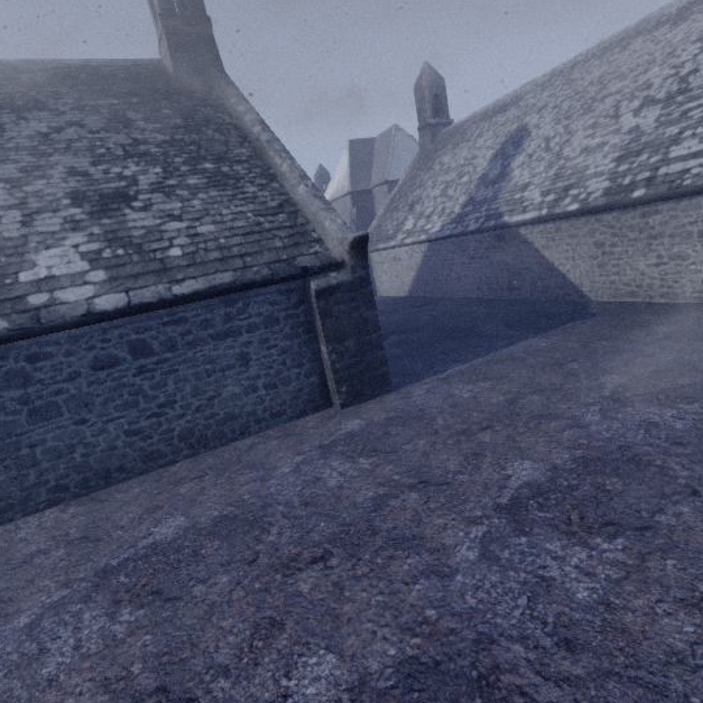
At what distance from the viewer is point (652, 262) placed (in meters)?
11.3

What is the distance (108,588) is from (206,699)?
2196 millimetres

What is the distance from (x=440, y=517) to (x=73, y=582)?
432cm

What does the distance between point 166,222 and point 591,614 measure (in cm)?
872

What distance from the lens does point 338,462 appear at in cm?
635

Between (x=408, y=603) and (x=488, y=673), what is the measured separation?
870 millimetres

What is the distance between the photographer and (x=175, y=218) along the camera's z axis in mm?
8360

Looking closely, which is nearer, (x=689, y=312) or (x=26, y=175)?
(x=26, y=175)

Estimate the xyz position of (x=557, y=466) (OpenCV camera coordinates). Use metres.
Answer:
(2.57, 1.43, 5.02)

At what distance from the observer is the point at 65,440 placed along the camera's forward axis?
273 inches

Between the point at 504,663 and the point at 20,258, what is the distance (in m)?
8.71

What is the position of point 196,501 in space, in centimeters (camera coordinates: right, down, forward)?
(-225, 220, 613)

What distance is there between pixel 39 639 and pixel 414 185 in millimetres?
25933

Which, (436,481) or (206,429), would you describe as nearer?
(436,481)

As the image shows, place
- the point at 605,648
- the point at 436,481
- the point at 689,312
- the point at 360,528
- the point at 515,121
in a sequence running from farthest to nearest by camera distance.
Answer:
the point at 515,121 > the point at 689,312 > the point at 436,481 > the point at 360,528 > the point at 605,648

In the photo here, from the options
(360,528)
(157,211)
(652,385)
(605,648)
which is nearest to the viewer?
(605,648)

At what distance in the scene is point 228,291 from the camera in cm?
751

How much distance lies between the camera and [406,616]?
3.44 metres

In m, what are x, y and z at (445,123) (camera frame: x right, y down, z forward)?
(6.07, -14.50, 26.96)

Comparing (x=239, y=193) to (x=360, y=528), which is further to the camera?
(x=239, y=193)

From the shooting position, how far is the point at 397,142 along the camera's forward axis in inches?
1372

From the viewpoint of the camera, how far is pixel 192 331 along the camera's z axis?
750 cm

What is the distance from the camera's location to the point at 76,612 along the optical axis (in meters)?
4.41
